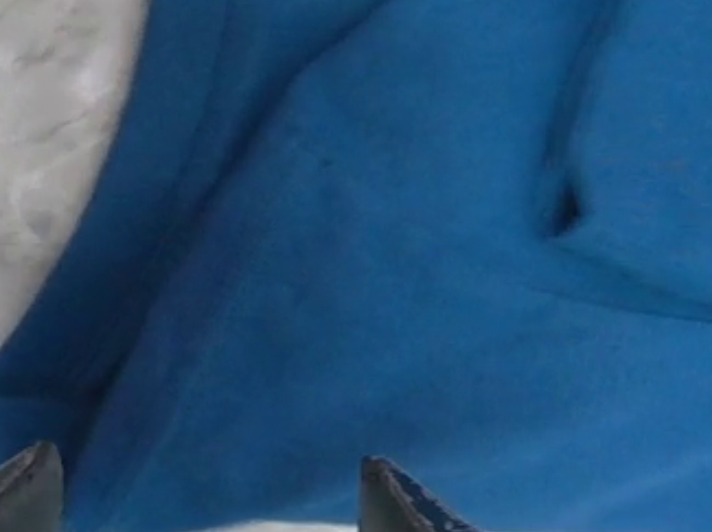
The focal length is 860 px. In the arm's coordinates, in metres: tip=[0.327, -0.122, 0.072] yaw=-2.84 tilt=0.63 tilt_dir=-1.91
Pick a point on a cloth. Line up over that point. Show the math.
Cloth: pixel (515, 136)
Spot straight below the gripper: (126, 367)
Gap right in the image ≈ 0.101 m
Gap up in the image ≈ 0.047 m
Image right, in the arm's axes = (cos(yaw), sin(yaw)) = (cos(-2.84), sin(-2.84)) = (-0.955, -0.297)
Image up, in the arm's axes = (-sin(yaw), cos(yaw)) = (0.297, -0.955)
Move = gap right × image right + gap up × image up = 0.101 × (-0.955, -0.297) + 0.047 × (0.297, -0.955) = (-0.082, -0.075) m
Goal = tip + move = (0.327, -0.122) + (-0.082, -0.075) = (0.245, -0.197) m
Distance to move = √((-0.082)² + (-0.075)²) = 0.111 m
Lined up before the move (within 0.02 m)? 0.111 ≥ 0.02, so no
